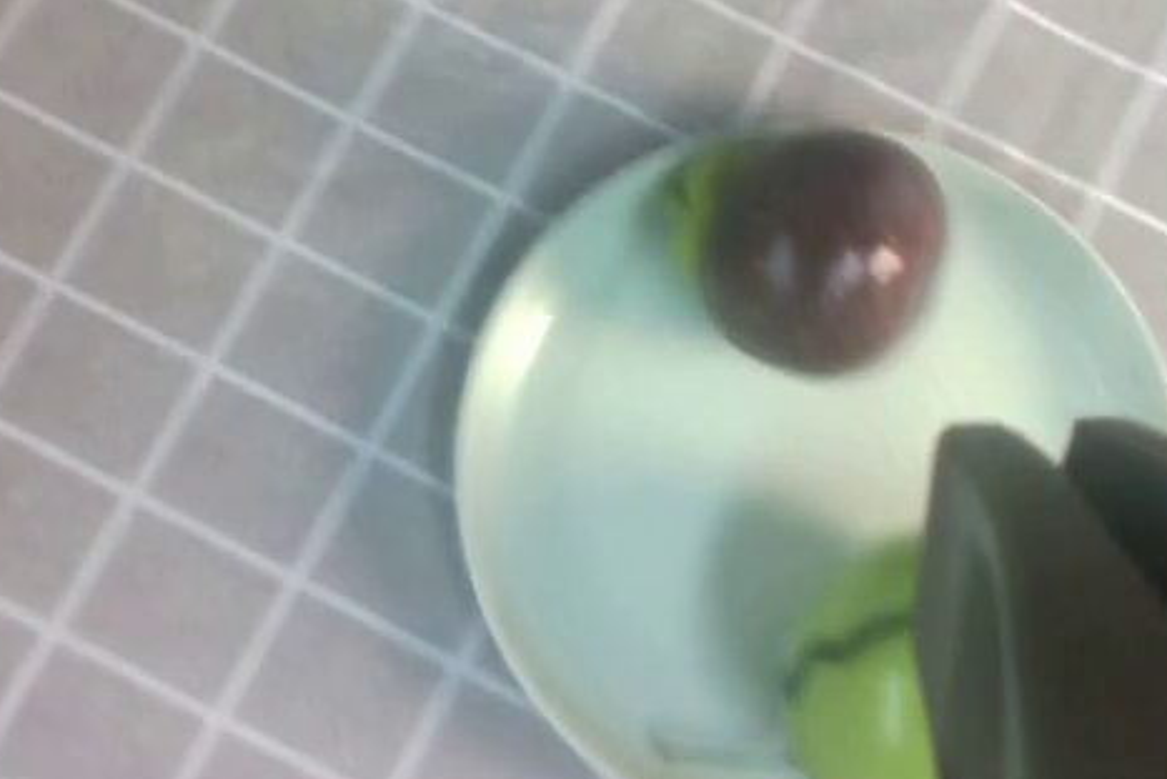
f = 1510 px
**Does the purple fruit at x=825, y=236 lie within pixel columns width / 2 to width?**
yes

**In a horizontally flipped, selfie-style version of this photo, is the purple fruit at x=825, y=236 on the left or right?**
left

